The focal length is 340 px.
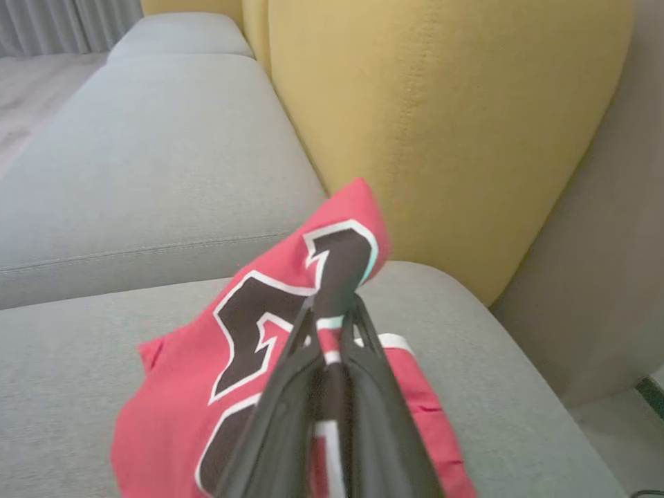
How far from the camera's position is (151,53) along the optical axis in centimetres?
120.3

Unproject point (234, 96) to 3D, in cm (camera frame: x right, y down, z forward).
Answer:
(-24.0, -37.2, 85.8)

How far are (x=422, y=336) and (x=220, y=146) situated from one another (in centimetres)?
49.5

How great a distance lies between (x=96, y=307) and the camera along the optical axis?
0.328 metres

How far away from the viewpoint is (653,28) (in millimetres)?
397

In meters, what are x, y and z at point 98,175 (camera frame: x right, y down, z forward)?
(-0.361, -0.114, 0.527)

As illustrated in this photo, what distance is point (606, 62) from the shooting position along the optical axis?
38.7cm

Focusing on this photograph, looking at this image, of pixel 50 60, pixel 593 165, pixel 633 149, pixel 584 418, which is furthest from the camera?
pixel 50 60

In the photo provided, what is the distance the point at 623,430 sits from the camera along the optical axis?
0.625m

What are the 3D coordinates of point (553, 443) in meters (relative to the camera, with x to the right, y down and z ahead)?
(0.172, 0.150, 0.249)

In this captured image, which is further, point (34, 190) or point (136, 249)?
point (34, 190)

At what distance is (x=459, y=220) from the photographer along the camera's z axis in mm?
474

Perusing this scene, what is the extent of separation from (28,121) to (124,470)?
7.034 ft

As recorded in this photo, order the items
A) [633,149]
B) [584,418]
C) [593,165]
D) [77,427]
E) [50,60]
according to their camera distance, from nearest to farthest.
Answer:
[77,427], [633,149], [593,165], [584,418], [50,60]

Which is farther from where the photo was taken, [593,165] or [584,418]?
[584,418]

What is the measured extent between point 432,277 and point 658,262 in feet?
1.002

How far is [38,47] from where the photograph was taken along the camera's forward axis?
2722 millimetres

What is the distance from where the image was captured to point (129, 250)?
443 millimetres

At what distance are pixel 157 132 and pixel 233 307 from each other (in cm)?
64.9

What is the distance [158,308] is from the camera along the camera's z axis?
1.072ft

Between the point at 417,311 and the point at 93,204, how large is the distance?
0.463 meters

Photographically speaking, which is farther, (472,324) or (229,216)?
(229,216)

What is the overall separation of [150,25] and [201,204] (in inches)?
65.06
